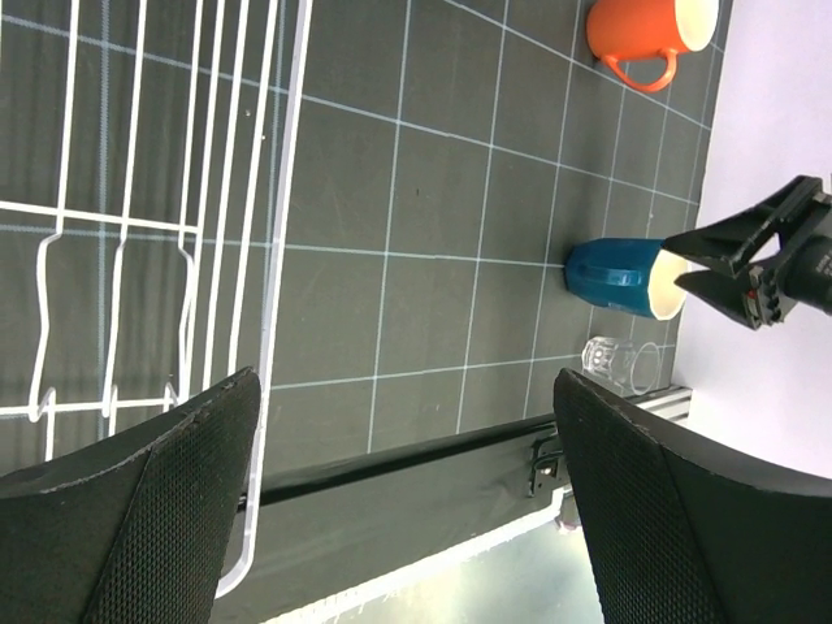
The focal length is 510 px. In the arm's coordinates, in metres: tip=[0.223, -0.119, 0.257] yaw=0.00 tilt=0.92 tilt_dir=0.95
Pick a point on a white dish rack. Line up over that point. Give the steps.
White dish rack: pixel (44, 406)
Going straight down, the gripper lands at: (185, 292)
Gap right in the image ≈ -0.084 m
Gap up in the image ≈ -0.060 m
Image right, in the arm's axes = (cos(yaw), sin(yaw)) = (cos(0.00), sin(0.00)) = (1.000, 0.000)
Image up, in the arm's axes = (-sin(yaw), cos(yaw)) = (0.000, 1.000)
Move = gap right × image right + gap up × image up = -0.084 × (1.000, 0.000) + (-0.060) × (0.000, 1.000) = (-0.084, -0.060) m
New position = tip + move = (0.223, -0.119) + (-0.084, -0.060) = (0.139, -0.179) m
Length of the move = √((-0.084)² + (-0.060)²) = 0.103 m
Lined up already (within 0.02 m)? 0.103 ≥ 0.02, so no
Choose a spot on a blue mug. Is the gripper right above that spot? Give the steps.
Blue mug: pixel (622, 273)
Going straight down, the gripper lands at: (185, 292)
Gap right in the image ≈ 0.388 m
Gap up in the image ≈ -0.002 m
Image right, in the arm's axes = (cos(yaw), sin(yaw)) = (cos(0.00), sin(0.00)) = (1.000, 0.000)
Image up, in the arm's axes = (-sin(yaw), cos(yaw)) = (0.000, 1.000)
Move = gap right × image right + gap up × image up = 0.388 × (1.000, 0.000) + (-0.002) × (0.000, 1.000) = (0.388, -0.002) m
New position = tip + move = (0.223, -0.119) + (0.388, -0.002) = (0.611, -0.121) m
Length of the move = √(0.388² + (-0.002)²) = 0.388 m
Lined up (within 0.02 m)? 0.388 ≥ 0.02, so no
